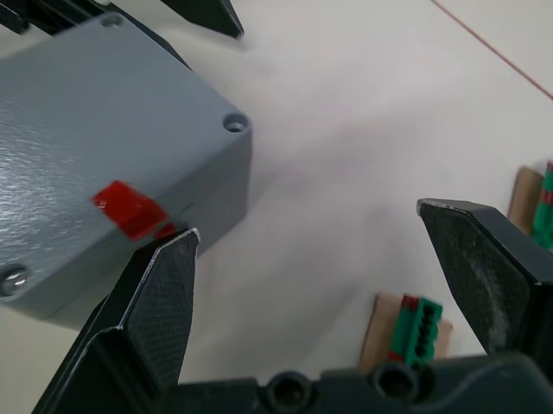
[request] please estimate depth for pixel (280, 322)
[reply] Roughly 133 mm from the viewpoint.
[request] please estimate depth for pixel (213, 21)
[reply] Roughly 169 mm from the viewpoint.
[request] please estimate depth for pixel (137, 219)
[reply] Roughly 83 mm from the viewpoint.
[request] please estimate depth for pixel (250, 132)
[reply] Roughly 101 mm from the viewpoint.
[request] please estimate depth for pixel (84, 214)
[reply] Roughly 81 mm from the viewpoint.
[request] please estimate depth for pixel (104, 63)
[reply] Roughly 103 mm from the viewpoint.
